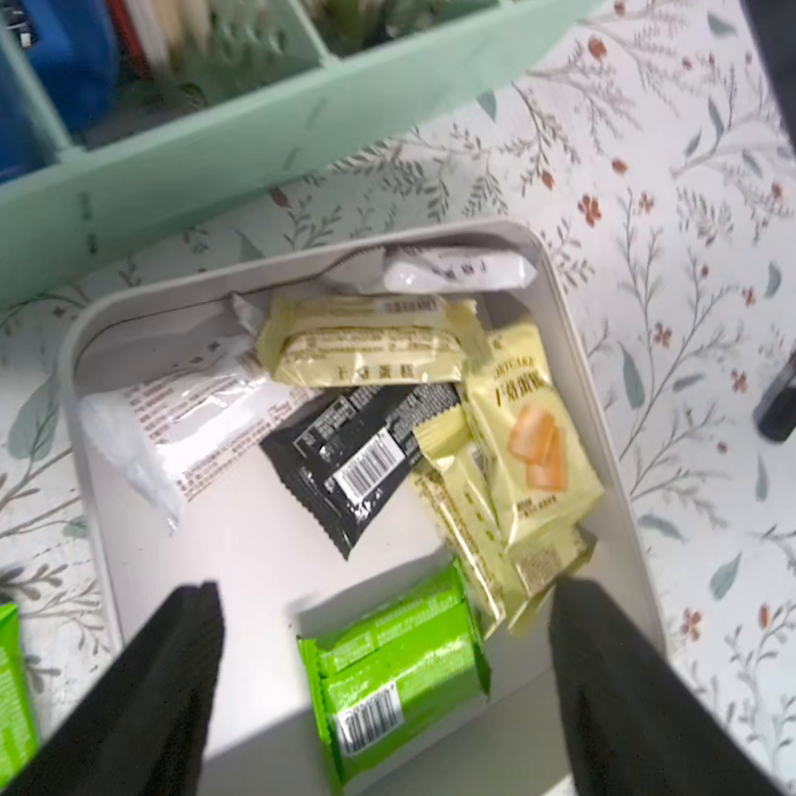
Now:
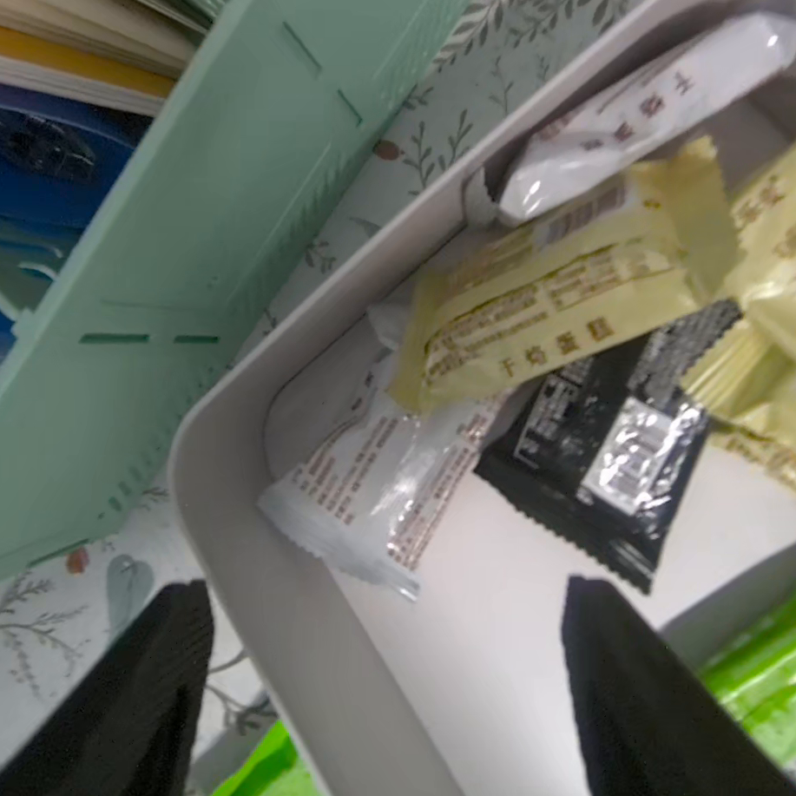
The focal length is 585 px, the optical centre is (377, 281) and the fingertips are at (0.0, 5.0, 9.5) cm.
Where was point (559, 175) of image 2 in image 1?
[418, 277]
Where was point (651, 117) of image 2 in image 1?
[466, 275]
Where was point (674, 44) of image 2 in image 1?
[480, 246]
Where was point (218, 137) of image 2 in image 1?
[249, 132]
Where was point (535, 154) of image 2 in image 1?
[405, 258]
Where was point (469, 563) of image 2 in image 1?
[232, 510]
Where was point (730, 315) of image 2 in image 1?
[451, 401]
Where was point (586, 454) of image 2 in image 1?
[344, 456]
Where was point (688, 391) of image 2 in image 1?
[416, 436]
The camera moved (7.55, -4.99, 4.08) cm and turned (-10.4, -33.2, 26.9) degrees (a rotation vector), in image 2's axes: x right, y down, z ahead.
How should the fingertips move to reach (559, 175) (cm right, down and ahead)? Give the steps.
In image 1: (418, 277)
Lens distortion: small
Without the rotation = (418, 277) rotated by (10.4, 33.2, -26.9) degrees = (774, 38)
Parallax in x = 774 - 559 = 215 px
Pixels from centre = 774 - 377 = 397 px
Depth = (focal length * move right - pixels from centre * move ahead) / parallax = (585 * 7.55 - 397 * 4.08) / 215 = (4416.75 - 1619.76) / 215 = 2796.99 / 215 = 13.0 cm
Right of the camera ≈ 4.0 cm
Down from the camera ≈ -2.2 cm
Offset = (right, down, depth) - fingertips = (4.0, -2.2, 13.0) - (0.0, 5.0, 9.5) = (4.0, -7.2, 3.5) cm
Would closing now pinch that exact spot? no
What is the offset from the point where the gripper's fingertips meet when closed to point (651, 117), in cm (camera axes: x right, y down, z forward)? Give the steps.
In image 1: (466, 275)
Lens distortion: small
Without the rotation = (466, 275) rotated by (10.4, 33.2, -26.9) degrees = (845, -4)
Parallax in x = 845 - 651 = 194 px
Pixels from centre = 845 - 377 = 468 px
Depth = (focal length * move right - pixels from centre * move ahead) / parallax = (585 * 7.55 - 468 * 4.08) / 194 = (4416.75 - 1909.44) / 194 = 2507.31 / 194 = 12.9 cm
Right of the camera ≈ 6.0 cm
Down from the camera ≈ -3.4 cm
Offset = (right, down, depth) - fingertips = (6.0, -3.4, 12.9) - (0.0, 5.0, 9.5) = (6.0, -8.4, 3.4) cm
Would closing now pinch that exact spot? no
